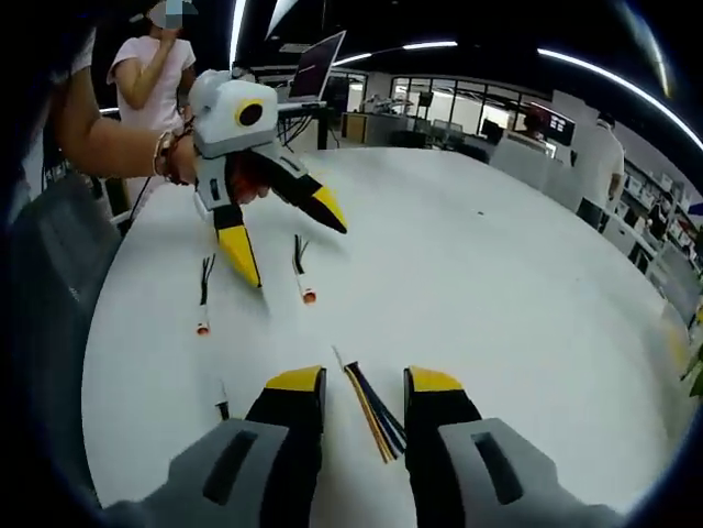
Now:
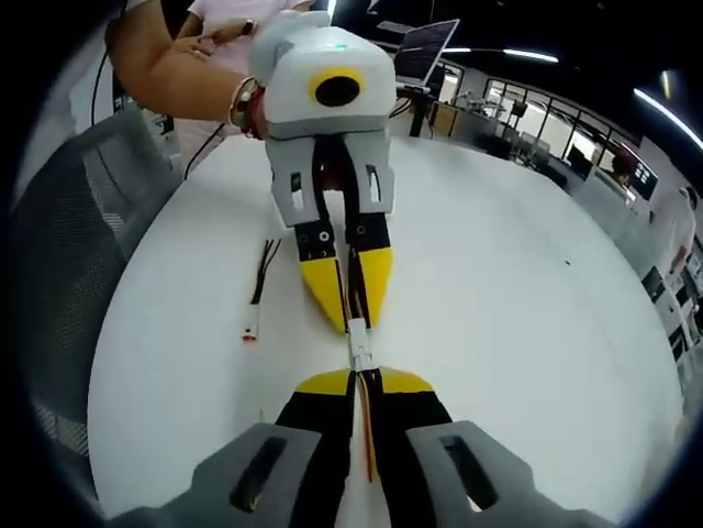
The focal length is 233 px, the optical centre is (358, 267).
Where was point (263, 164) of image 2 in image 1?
[191, 200]
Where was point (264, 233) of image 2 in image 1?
[201, 253]
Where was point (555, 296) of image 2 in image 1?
[473, 241]
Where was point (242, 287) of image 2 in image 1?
[191, 297]
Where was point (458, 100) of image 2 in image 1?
[366, 106]
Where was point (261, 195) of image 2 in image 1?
[194, 226]
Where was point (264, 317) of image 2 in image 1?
[212, 313]
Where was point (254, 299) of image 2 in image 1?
[202, 302]
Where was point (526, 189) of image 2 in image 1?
[435, 167]
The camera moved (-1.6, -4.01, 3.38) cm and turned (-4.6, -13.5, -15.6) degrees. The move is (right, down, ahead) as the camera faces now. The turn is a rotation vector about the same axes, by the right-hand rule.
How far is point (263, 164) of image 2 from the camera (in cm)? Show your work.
Same point in image 1: (191, 200)
Lens distortion: too large to triangulate
Depth ≈ 33.2 cm
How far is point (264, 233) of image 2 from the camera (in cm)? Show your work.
Same point in image 1: (201, 253)
Lens distortion: too large to triangulate
Depth ≈ 21.4 cm
